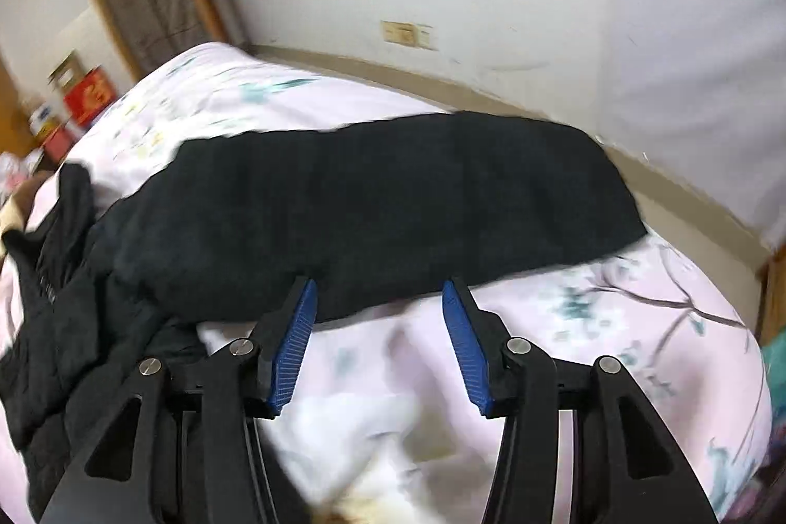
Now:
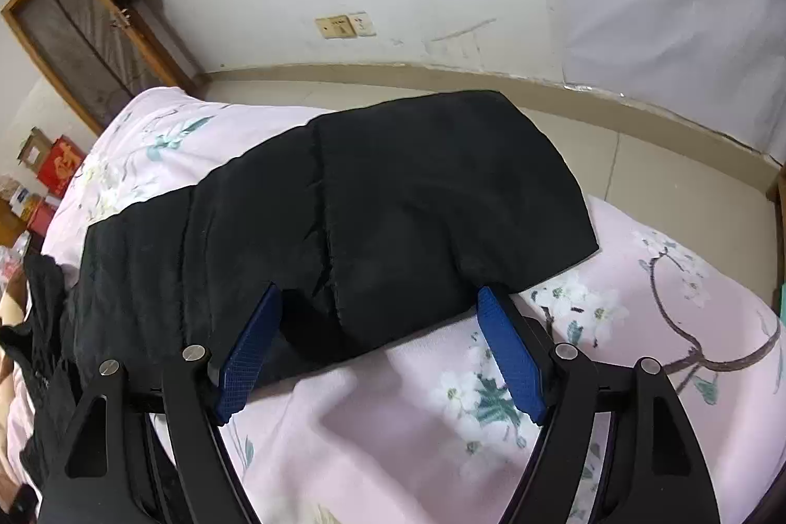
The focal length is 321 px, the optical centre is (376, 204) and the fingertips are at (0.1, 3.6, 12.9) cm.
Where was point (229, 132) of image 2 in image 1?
[340, 97]
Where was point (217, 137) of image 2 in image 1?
[326, 98]
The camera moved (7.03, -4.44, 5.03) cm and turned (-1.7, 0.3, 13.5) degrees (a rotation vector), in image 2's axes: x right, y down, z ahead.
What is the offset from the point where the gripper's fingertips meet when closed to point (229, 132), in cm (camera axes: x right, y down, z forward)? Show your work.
Match in image 1: (340, 97)
Lens distortion: too large to triangulate
Estimated depth ≈ 27.4 cm
Right of the camera ≈ -13.8 cm
Down from the camera ≈ -6.7 cm
Offset = (right, down, depth) - fingertips = (-13.8, -6.7, 27.4) - (0.1, 3.6, 12.9) = (-13.9, -10.3, 14.5) cm
Is that point where the fingertips would close? no
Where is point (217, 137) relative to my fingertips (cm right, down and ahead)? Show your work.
Match in image 1: (326, 98)
Lens distortion: too large to triangulate
Estimated depth ≈ 27.4 cm
Right of the camera ≈ -15.1 cm
Down from the camera ≈ -6.4 cm
Offset = (right, down, depth) - fingertips = (-15.1, -6.4, 27.4) - (0.1, 3.6, 12.9) = (-15.2, -10.0, 14.5) cm
Is that point where the fingertips would close? no
